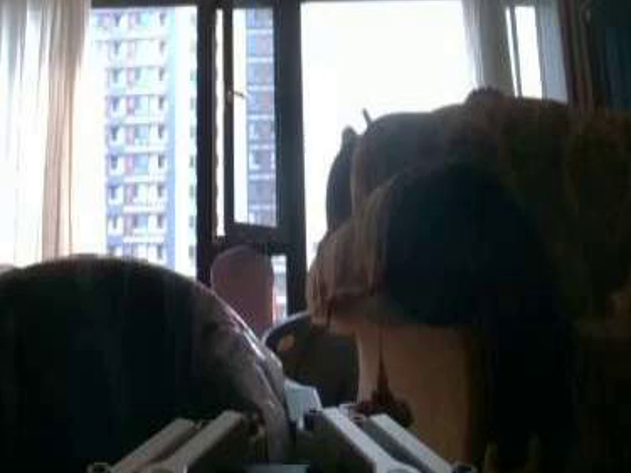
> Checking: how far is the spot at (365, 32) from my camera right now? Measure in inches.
Roughly 158.0 in from the viewpoint.
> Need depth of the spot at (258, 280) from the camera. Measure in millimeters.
It's 3461 mm away.
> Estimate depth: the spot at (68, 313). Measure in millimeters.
The spot at (68, 313) sits about 228 mm away.
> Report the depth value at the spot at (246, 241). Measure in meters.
The spot at (246, 241) sits about 3.624 m away.
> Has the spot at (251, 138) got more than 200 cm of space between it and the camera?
yes
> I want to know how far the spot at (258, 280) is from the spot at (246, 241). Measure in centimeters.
roughly 26.3 cm
